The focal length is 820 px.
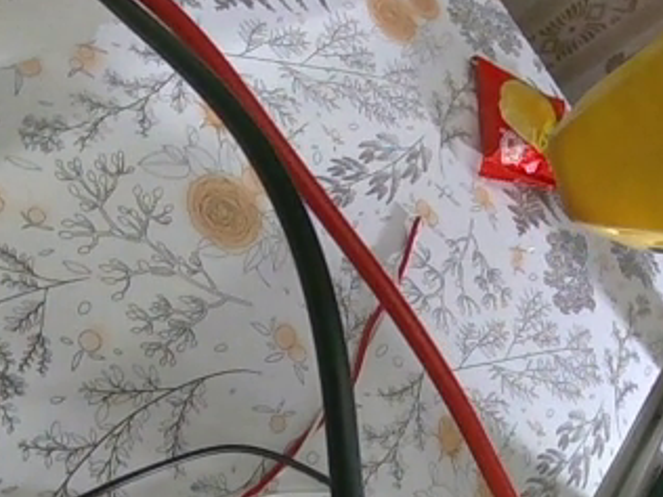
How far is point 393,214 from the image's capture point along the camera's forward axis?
462 millimetres

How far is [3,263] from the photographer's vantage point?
0.314 m

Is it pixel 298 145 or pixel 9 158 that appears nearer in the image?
pixel 9 158

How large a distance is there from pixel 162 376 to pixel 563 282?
30.2 cm

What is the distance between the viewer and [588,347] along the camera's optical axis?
1.722 ft

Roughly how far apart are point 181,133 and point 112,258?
0.080m

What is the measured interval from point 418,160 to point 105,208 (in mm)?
209

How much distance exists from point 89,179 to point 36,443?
0.381ft

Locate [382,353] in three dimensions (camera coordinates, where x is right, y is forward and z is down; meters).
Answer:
(0.026, 0.413, 0.054)

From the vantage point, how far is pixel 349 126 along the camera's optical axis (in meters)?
0.469

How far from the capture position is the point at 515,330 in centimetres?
48.6

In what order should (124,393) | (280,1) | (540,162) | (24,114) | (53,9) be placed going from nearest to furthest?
(53,9) → (124,393) → (24,114) → (280,1) → (540,162)

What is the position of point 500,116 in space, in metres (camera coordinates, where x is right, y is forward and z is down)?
(0.109, 0.534, -0.084)

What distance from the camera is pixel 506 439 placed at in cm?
44.4

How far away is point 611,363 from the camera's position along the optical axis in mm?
534

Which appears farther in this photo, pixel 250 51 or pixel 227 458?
pixel 250 51

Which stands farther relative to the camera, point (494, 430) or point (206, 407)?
point (494, 430)

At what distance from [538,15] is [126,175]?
439 millimetres

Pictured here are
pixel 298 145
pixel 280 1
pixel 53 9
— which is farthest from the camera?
pixel 280 1

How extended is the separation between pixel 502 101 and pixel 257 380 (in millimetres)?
276

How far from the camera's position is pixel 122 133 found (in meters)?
0.372

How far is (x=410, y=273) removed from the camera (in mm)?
450

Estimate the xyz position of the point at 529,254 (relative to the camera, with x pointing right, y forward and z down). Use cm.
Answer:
(12.7, 52.5, 0.5)
